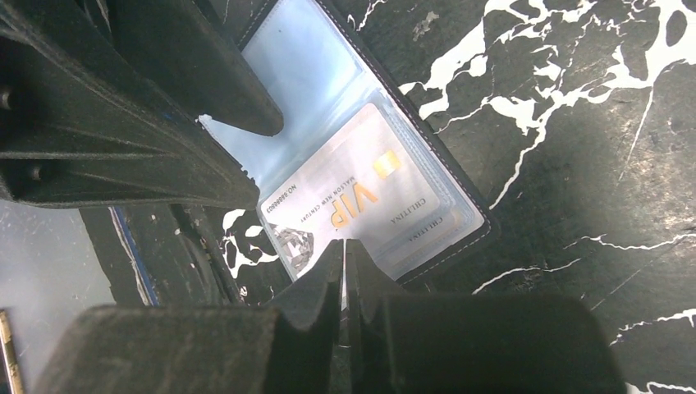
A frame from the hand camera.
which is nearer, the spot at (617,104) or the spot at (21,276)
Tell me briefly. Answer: Should be the spot at (617,104).
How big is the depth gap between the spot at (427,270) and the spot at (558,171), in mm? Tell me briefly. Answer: Around 31 millimetres, I think.
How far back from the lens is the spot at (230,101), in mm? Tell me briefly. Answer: Depth: 164 millimetres.
